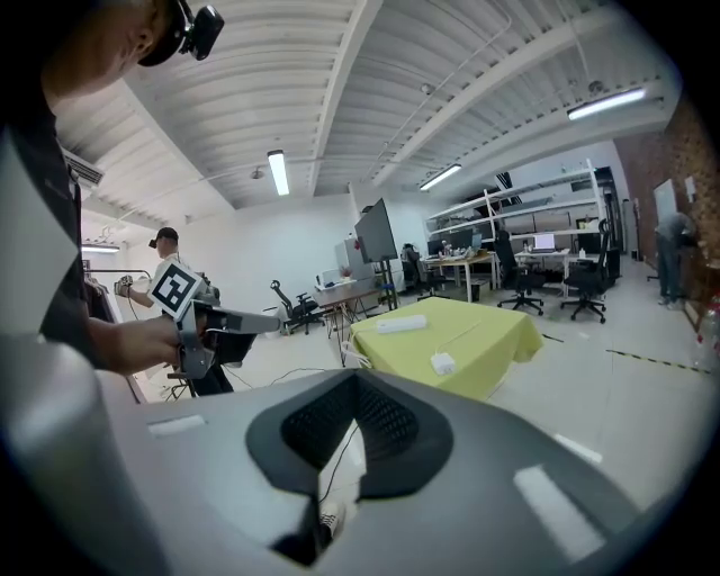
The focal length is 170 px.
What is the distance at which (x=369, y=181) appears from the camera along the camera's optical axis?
3565mm

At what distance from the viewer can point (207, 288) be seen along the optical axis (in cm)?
21.3

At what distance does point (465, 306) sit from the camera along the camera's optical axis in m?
0.798

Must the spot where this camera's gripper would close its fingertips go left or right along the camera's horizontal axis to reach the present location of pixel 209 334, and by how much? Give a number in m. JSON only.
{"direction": "left", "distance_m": 0.211}

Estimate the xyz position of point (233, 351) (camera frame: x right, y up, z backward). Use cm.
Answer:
(-19.8, -10.5, -22.4)

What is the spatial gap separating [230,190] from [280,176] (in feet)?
4.383

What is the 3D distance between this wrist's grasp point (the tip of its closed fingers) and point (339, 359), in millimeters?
2036

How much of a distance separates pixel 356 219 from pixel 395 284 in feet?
5.728

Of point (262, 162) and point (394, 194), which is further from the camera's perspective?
point (394, 194)

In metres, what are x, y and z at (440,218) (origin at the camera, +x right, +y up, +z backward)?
(2.363, 1.921, -4.419)

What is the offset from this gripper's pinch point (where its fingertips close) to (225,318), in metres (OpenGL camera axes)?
(-0.175, 0.007, -0.090)

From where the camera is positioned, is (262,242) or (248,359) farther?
(262,242)

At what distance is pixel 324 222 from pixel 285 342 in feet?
8.302

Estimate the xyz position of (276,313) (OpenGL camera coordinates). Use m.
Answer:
(-1.515, -0.514, -2.936)

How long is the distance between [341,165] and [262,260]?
2388mm

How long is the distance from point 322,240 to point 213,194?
222.6 centimetres

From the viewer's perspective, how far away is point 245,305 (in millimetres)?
3072

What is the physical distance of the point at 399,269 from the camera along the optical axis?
13.152 feet

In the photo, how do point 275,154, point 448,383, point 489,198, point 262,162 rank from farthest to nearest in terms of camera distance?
point 489,198
point 262,162
point 275,154
point 448,383

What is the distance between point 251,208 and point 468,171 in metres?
4.889

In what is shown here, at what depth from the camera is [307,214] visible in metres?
3.378

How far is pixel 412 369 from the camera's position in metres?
0.454

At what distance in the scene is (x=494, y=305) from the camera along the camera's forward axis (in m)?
2.205

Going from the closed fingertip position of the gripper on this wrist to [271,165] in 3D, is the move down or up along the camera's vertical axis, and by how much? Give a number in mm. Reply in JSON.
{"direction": "up", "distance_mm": 1523}

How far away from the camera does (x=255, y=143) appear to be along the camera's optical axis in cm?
162.3

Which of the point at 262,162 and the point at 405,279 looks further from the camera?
the point at 405,279

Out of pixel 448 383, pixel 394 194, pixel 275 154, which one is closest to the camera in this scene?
pixel 448 383
